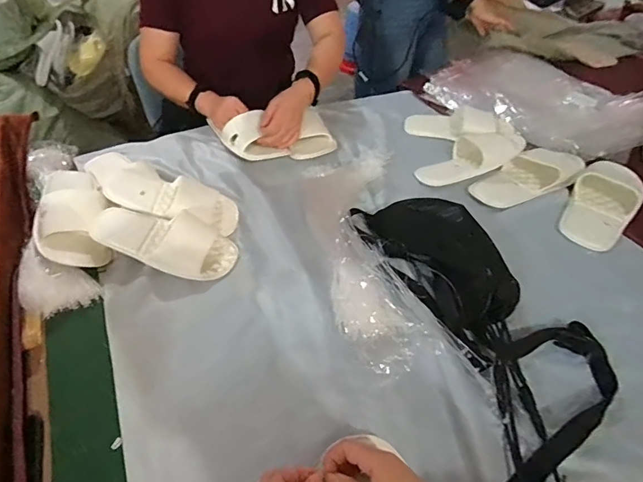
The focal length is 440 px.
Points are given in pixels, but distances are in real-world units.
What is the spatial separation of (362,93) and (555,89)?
24.45 inches

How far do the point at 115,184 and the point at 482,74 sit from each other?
0.998 m

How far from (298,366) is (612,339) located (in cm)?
44.5

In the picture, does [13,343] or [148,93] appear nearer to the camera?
[13,343]

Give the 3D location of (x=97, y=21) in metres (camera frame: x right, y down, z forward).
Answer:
(-0.962, -0.943, 1.804)

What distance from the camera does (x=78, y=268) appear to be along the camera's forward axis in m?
0.654

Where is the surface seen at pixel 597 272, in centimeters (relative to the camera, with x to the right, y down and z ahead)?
(43.8, 5.1, 75.1)

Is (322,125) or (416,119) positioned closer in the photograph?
(322,125)

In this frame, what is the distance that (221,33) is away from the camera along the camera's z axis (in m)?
1.102

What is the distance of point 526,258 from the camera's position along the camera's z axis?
2.472ft

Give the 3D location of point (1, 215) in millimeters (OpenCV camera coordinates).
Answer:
(-498, -40, 642)

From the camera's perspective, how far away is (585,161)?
987 millimetres

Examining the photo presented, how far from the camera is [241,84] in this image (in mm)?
1180

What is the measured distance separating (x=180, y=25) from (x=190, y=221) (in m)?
0.666

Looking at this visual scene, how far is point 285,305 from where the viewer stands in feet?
2.131

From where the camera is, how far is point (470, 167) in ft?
3.032

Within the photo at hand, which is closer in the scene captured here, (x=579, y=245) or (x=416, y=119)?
(x=579, y=245)

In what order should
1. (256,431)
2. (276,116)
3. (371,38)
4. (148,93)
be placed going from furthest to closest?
(371,38)
(148,93)
(276,116)
(256,431)

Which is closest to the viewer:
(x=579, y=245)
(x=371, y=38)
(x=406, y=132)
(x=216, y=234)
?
(x=216, y=234)

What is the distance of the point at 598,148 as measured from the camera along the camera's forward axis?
103.2cm

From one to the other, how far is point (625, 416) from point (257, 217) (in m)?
0.594

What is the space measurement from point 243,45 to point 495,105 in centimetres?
64.2

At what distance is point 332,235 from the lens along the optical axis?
75.0 cm
